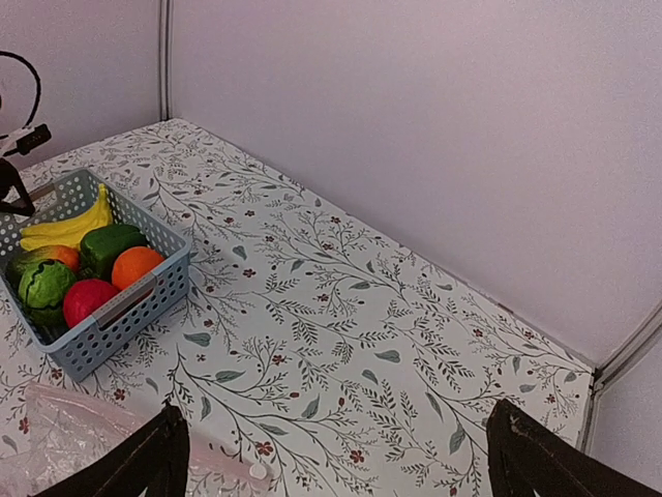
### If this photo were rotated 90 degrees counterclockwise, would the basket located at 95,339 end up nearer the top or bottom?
Bottom.

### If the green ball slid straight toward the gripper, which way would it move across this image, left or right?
Right.

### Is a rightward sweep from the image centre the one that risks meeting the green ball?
No.

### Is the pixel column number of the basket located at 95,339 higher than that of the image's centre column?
No.

